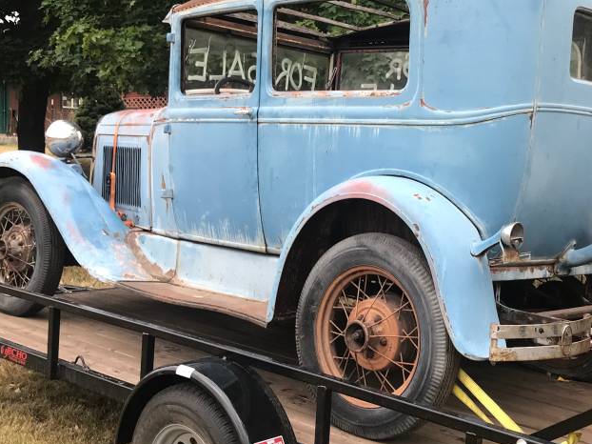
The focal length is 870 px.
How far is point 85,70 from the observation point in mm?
10016

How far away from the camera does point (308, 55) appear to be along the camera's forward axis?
477 centimetres

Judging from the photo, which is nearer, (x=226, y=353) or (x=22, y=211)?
(x=226, y=353)

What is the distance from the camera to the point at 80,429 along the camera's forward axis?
188 inches

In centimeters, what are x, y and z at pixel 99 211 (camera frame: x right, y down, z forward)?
(-113, -6, 513)

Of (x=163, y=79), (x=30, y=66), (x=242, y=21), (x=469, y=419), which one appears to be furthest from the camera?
(x=30, y=66)

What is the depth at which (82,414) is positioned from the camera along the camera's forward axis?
197 inches

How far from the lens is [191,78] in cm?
475

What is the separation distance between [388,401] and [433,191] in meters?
0.98

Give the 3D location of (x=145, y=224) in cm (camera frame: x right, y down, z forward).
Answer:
(-87, 1, 514)

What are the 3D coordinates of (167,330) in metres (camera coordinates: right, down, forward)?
(-0.50, 0.42, 3.51)

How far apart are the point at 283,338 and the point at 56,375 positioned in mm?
1254

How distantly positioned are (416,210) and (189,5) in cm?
208

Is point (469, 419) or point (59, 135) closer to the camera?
point (469, 419)

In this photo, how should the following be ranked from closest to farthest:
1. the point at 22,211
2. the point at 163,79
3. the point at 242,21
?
the point at 242,21 → the point at 22,211 → the point at 163,79

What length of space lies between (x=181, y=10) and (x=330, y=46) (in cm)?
86

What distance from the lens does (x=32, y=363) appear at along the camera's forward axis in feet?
14.1

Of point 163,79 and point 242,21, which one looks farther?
point 163,79

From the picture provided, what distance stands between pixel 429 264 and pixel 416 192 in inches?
12.3

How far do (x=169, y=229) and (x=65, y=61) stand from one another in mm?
5758

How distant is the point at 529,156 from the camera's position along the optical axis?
3.32 meters

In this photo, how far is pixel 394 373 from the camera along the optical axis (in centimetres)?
351

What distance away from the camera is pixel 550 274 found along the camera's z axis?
3630mm
